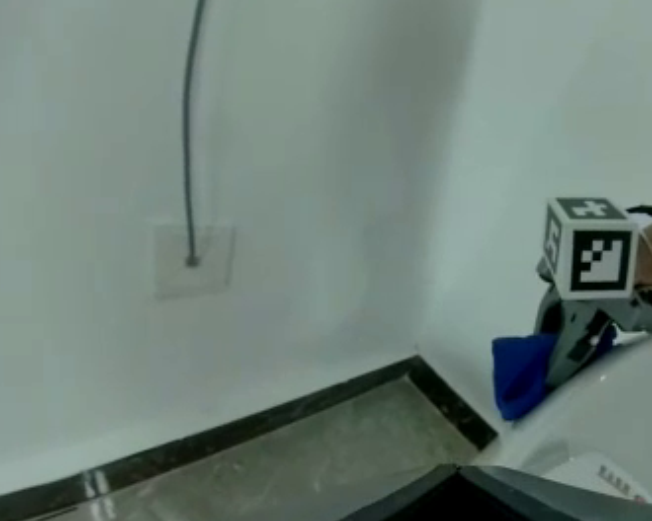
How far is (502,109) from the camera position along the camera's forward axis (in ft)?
1.556

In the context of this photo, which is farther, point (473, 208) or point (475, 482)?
point (473, 208)

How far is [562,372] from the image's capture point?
0.213 m

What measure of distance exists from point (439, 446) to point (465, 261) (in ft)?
1.594

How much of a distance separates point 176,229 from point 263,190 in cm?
10.1

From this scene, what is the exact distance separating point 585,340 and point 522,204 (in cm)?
47.4

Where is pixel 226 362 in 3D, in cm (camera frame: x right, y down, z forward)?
(-15.5, 14.5, 45.3)

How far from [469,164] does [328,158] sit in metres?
0.293

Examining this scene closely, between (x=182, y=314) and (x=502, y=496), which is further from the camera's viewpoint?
(x=182, y=314)

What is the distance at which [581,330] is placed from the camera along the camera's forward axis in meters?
0.190

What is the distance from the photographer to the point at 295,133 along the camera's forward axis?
0.344 metres

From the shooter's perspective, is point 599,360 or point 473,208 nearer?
point 599,360

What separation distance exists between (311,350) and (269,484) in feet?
0.877

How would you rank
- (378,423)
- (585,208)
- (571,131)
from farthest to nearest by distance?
(378,423) → (571,131) → (585,208)

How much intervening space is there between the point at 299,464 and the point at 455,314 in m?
0.506

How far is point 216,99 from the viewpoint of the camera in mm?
289

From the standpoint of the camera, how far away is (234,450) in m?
0.533

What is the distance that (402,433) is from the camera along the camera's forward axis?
0.640 m

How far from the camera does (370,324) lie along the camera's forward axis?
2.004ft

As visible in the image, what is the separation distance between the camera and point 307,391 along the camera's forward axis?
1.950ft

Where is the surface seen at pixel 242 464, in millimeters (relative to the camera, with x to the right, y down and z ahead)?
(-186, 368, 512)

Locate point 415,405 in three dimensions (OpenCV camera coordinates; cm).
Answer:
(22.6, 39.8, 73.0)

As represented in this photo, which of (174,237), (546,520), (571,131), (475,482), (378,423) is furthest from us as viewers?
(378,423)
